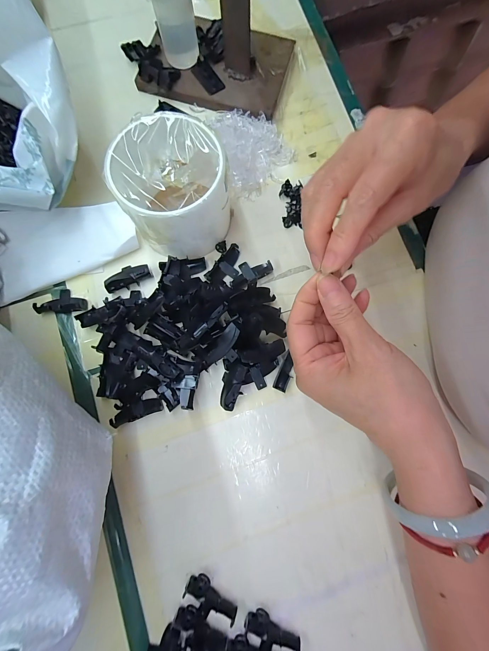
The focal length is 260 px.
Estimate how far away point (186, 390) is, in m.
0.209
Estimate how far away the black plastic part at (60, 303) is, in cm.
23.8
